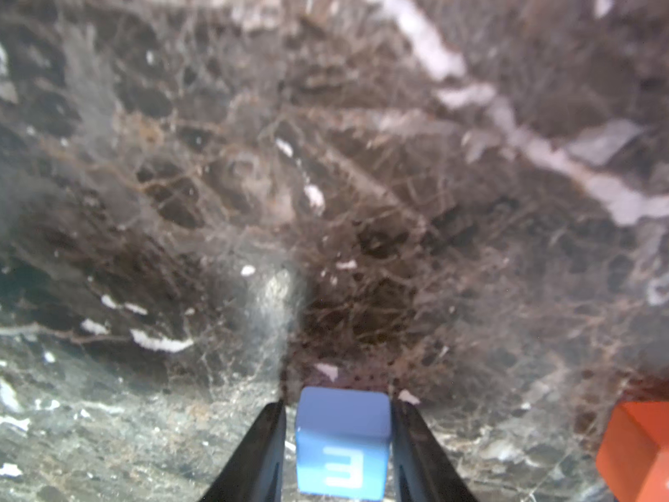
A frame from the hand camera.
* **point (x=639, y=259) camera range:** 0.07 metres
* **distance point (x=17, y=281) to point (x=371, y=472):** 0.13 metres
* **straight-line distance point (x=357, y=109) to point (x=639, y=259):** 0.08 metres
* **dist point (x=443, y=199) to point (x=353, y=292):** 0.03 metres
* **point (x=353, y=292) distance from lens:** 0.08 metres
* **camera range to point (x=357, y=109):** 0.07 metres
